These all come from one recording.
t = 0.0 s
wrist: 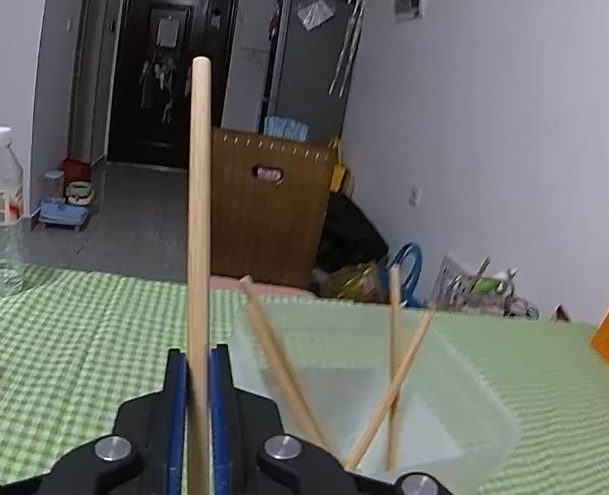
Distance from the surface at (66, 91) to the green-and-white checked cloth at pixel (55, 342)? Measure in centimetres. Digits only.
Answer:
300
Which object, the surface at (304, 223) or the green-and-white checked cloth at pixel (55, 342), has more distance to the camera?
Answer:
surface at (304, 223)
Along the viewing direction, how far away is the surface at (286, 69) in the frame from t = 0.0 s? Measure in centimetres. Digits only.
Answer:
290
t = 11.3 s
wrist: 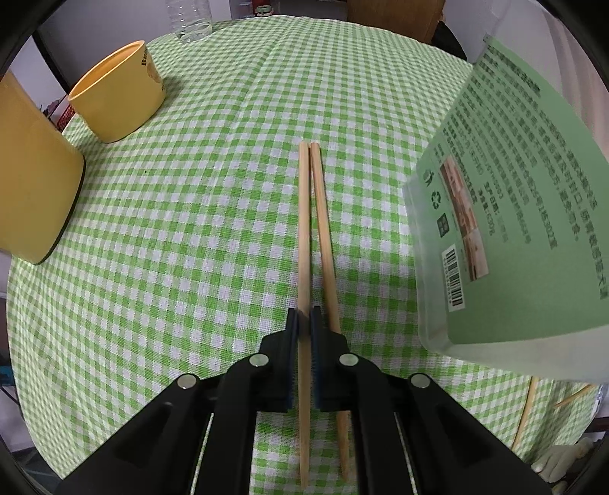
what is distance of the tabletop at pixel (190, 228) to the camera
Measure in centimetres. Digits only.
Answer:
14
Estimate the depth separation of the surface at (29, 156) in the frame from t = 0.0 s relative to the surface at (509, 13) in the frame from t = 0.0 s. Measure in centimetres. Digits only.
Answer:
91
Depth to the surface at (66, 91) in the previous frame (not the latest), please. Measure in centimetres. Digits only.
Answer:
277
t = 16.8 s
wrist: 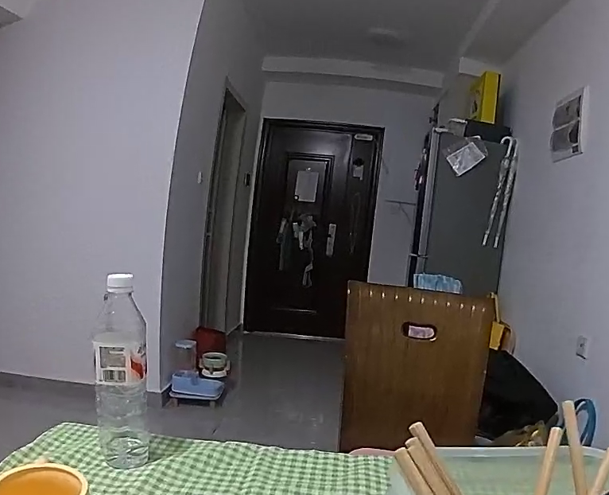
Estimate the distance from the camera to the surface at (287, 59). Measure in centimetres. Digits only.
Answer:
450
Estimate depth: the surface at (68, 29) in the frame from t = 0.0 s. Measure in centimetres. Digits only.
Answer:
252
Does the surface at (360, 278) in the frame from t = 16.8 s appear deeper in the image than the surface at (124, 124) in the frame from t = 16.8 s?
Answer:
yes
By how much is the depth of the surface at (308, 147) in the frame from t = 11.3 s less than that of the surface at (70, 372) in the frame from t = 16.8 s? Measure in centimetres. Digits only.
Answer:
255
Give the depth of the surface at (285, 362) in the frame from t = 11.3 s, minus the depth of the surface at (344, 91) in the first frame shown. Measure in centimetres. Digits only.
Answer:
-297
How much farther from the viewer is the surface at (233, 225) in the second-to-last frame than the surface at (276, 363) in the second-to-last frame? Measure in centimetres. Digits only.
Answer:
7
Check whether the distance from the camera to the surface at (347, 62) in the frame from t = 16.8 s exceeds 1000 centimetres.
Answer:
no
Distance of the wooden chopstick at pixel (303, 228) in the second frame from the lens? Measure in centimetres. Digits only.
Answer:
14
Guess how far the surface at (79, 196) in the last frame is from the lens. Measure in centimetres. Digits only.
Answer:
267
